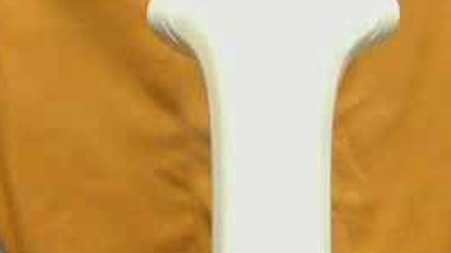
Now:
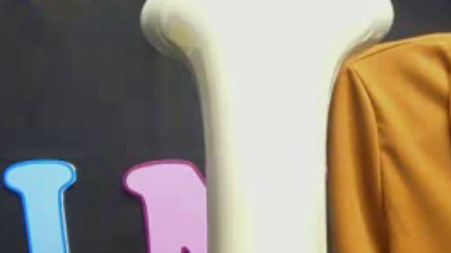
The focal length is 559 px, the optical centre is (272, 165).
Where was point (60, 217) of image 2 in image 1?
out of view
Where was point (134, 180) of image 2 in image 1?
out of view
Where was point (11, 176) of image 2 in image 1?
out of view
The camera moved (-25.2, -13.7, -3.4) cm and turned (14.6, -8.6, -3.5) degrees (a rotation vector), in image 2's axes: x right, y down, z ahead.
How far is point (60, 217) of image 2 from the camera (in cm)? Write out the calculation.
In image 1: out of view, so can't triangulate
Depth ≈ 92.6 cm
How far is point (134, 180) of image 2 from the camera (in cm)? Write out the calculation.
In image 1: out of view, so can't triangulate
Depth ≈ 95.2 cm
